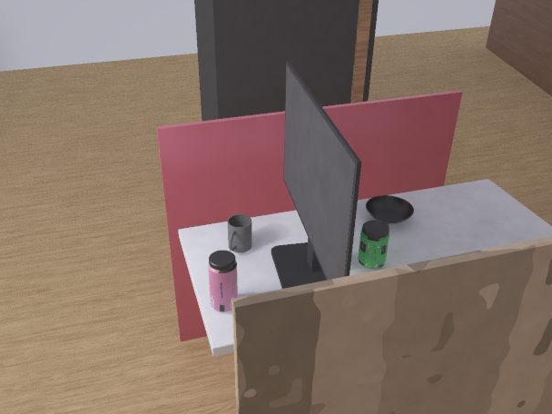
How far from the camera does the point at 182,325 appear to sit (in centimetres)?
219.8

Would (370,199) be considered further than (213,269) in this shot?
Yes

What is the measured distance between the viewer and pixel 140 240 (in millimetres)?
2836

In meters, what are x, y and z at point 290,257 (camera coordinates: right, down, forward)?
(0.039, 0.141, 1.534)

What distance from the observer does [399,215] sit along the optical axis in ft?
5.690

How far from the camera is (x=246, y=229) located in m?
1.529

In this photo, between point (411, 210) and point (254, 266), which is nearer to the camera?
point (254, 266)

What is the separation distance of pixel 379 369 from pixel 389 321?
0.382ft

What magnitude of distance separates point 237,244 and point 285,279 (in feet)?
0.608

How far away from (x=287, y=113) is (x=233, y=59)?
4.208ft

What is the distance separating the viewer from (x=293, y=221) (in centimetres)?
170.7

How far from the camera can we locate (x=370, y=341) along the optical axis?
0.950 m

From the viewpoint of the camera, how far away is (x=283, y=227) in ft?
5.502

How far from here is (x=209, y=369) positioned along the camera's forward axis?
2.124 meters

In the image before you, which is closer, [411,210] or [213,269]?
[213,269]

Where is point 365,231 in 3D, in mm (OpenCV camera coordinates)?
(237, 64, 1464)

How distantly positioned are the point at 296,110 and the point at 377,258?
17.81 inches
